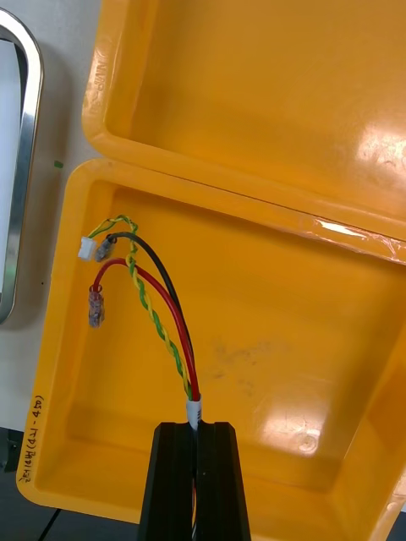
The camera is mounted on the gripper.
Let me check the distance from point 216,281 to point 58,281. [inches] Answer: I get 5.5 in.
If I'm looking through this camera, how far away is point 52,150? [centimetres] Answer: It's roughly 28.6 cm from the lens.
